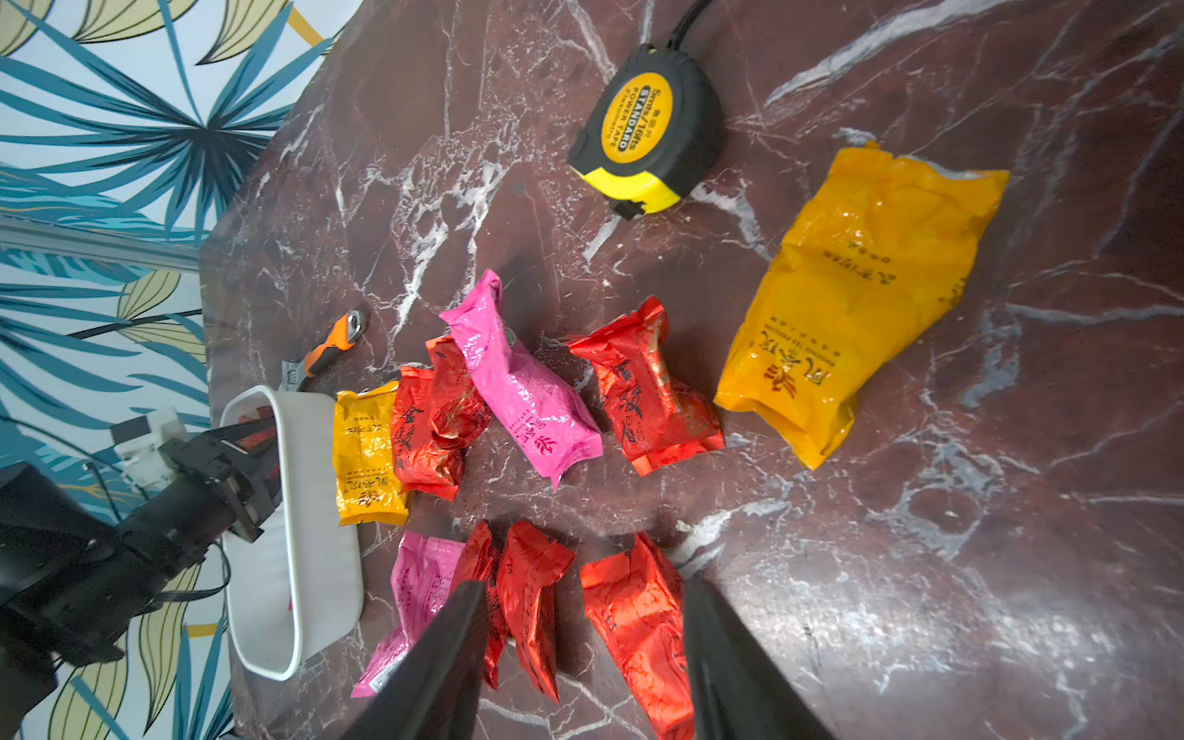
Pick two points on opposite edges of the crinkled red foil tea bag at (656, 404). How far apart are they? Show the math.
Physical span ≈ 7.9 cm
Endpoints: (613, 321), (685, 458)
Span in pixels = √((685 - 613)² + (458 - 321)²) = 155 px
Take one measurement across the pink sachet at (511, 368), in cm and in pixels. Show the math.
Physical span ≈ 11.8 cm
Endpoints: (464, 298), (575, 462)
Span in pixels = √((575 - 464)² + (462 - 298)²) = 198 px
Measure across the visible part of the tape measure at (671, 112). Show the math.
Physical span ≈ 6.6 cm
Endpoints: (618, 72), (720, 149)
Span in pixels = √((720 - 618)² + (149 - 72)²) = 128 px
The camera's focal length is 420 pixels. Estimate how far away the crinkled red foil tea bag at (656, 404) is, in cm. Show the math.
Depth = focal length × physical span / span in pixels = 420 × 7.9 / 155 = 21.4 cm
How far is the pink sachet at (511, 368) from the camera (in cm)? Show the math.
Depth = focal length × physical span / span in pixels = 420 × 11.8 / 198 = 25.0 cm
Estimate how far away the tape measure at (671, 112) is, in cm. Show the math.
Depth = focal length × physical span / span in pixels = 420 × 6.6 / 128 = 21.7 cm
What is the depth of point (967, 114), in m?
0.165
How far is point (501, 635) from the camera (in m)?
0.283
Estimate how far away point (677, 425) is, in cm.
19.9
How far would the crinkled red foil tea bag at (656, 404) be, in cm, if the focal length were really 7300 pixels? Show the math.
Depth = focal length × physical span / span in pixels = 7300 × 7.9 / 155 = 372.1 cm
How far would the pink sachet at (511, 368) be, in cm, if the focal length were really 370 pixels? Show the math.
Depth = focal length × physical span / span in pixels = 370 × 11.8 / 198 = 22.1 cm
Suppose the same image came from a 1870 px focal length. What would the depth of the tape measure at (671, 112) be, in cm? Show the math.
Depth = focal length × physical span / span in pixels = 1870 × 6.6 / 128 = 96.4 cm
